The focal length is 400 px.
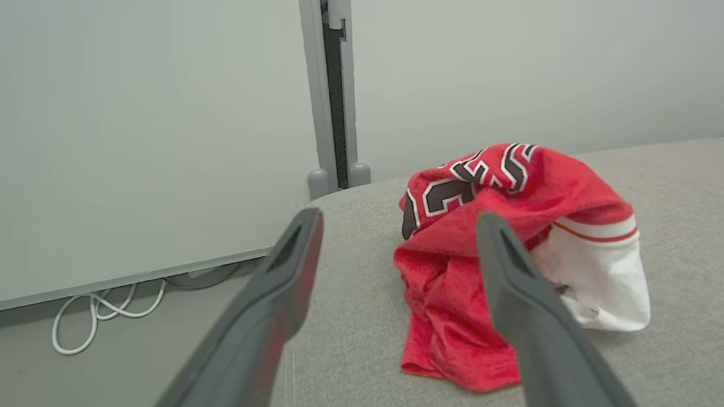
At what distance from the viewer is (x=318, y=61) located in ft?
2.07

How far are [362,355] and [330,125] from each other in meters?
0.49

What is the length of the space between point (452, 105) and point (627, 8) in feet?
1.21

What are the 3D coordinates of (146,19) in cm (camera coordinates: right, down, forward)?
(-29.2, -24.9, 55.0)

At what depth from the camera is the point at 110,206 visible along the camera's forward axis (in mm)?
682

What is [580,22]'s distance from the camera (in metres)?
0.66

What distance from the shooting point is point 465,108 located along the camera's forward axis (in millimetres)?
725

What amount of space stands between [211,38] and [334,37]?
0.18 metres

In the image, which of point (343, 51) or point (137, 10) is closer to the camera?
point (137, 10)

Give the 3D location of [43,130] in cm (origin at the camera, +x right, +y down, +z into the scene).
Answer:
(-45.8, -10.6, 59.5)

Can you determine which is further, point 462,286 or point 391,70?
point 391,70

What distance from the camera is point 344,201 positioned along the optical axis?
17.78 inches

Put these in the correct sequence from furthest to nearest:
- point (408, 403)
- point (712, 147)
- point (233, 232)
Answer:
point (233, 232) > point (712, 147) > point (408, 403)

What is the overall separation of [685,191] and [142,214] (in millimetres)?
797

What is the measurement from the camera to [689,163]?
1.473 feet

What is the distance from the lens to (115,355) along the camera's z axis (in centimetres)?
71.1

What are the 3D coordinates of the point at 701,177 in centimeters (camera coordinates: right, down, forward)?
(40.3, -3.1, 41.8)

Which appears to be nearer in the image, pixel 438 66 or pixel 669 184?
pixel 669 184

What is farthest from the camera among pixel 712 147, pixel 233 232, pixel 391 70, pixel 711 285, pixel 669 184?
pixel 233 232

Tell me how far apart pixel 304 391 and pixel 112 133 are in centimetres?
53.7

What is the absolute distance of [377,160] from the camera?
757 mm

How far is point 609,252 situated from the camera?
0.22 m

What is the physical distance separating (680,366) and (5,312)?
3.556ft
